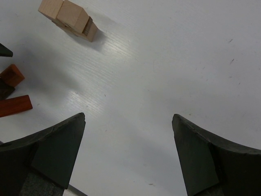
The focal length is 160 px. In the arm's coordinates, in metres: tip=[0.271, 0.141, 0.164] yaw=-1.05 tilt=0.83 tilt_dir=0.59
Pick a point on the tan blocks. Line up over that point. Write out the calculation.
Tan blocks: pixel (69, 18)
Going straight down, the gripper lands at: (138, 103)
Error right in the image ≈ -0.093 m
Error up in the image ≈ 0.127 m
Image right, in the arm's axes = (cos(yaw), sin(yaw)) = (cos(-1.05), sin(-1.05)) = (0.498, -0.867)
Image up, in the arm's axes = (-sin(yaw), cos(yaw)) = (0.867, 0.498)
Move = error right * image right + error up * image up = -0.093 * (0.498, -0.867) + 0.127 * (0.867, 0.498) = (0.064, 0.144) m
Goal = tip + move = (0.271, 0.141) + (0.064, 0.144) = (0.335, 0.285) m
Length of the move = sqrt(0.064^2 + 0.144^2) = 0.158 m
Lined up before moving (within 0.02 m)? 0.158 >= 0.02, so no
